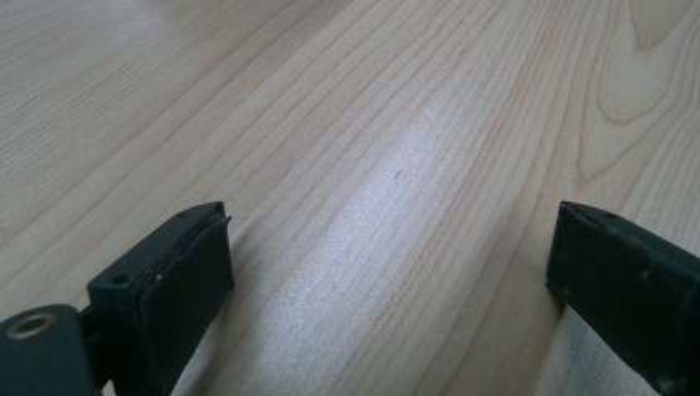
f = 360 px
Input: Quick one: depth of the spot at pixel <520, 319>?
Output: 9.7cm
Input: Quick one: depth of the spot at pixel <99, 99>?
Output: 13.5cm
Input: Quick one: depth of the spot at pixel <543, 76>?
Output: 13.5cm
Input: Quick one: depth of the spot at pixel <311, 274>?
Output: 10.4cm
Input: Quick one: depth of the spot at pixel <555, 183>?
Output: 11.5cm
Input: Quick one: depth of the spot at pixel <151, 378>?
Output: 6.0cm
